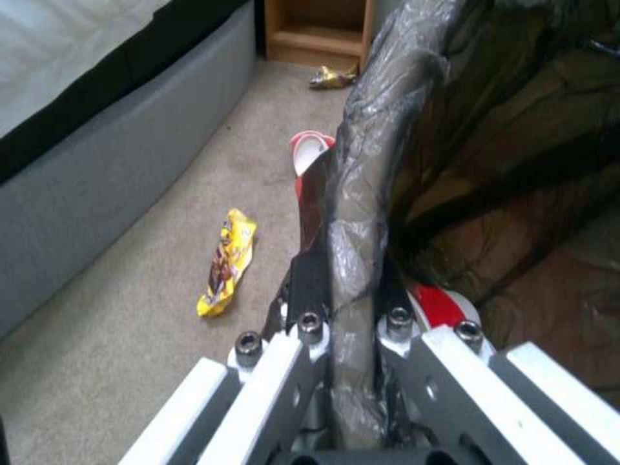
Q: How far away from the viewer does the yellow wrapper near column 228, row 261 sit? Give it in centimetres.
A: 62.0 centimetres
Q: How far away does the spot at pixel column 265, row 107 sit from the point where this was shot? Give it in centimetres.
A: 106.4 centimetres
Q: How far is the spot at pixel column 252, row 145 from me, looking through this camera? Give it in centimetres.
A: 92.3 centimetres
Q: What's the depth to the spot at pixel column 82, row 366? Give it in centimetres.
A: 50.3 centimetres
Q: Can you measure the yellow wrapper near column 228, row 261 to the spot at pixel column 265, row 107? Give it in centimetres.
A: 57.0 centimetres
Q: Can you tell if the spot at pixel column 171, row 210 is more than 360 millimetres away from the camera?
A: Yes
